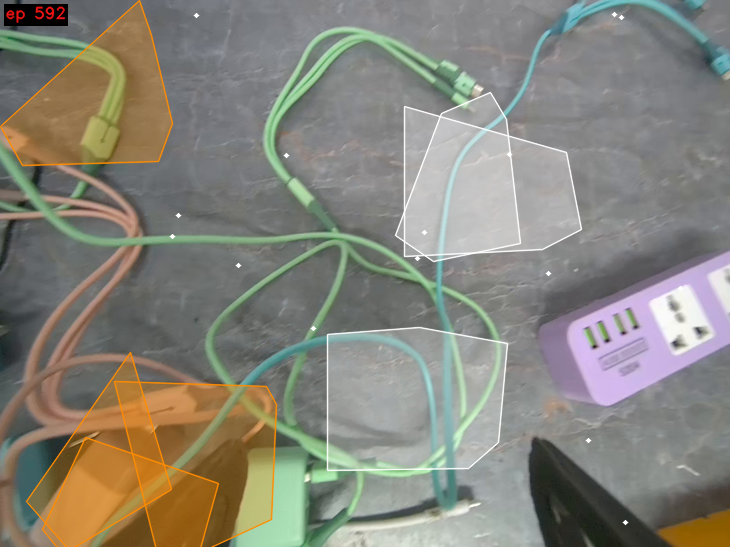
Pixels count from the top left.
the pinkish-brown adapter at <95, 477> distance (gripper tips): 14.1 centimeters.
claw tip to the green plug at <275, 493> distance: 10.0 centimeters.
